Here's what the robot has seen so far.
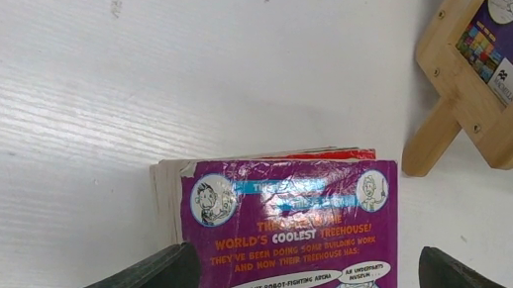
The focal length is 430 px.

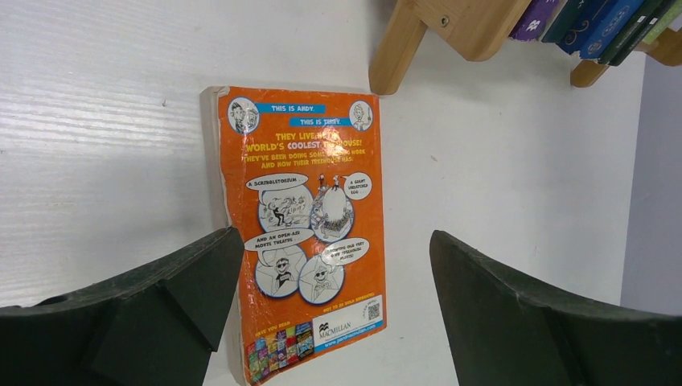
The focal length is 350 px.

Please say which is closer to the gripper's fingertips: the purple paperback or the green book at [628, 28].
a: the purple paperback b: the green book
a: the purple paperback

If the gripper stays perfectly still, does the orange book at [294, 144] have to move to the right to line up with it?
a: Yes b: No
a: Yes

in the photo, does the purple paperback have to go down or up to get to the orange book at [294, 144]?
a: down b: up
a: down

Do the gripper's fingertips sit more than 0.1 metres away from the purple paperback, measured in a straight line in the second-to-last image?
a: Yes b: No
b: No

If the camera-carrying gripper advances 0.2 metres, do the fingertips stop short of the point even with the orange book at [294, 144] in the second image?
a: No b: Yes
a: No

